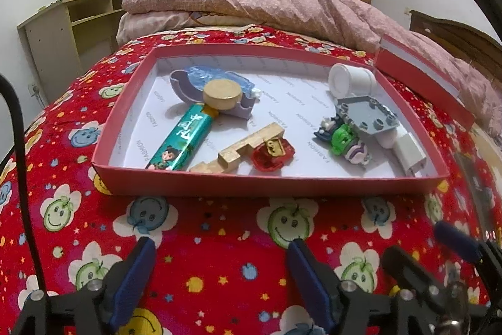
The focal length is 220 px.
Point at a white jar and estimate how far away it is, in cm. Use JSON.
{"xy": [352, 78], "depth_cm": 16.7}
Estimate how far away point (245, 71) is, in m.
0.22
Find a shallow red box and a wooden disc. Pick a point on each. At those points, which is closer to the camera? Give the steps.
Shallow red box: at (265, 186), depth ≈ 11.7 cm
Wooden disc: at (222, 94), depth ≈ 15.6 cm
Compare the depths: 11.7 < 15.6
Closer to the camera: shallow red box
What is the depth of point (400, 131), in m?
0.14
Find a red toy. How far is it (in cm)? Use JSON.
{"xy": [274, 154], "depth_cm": 13.5}
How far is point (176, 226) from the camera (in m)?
0.12
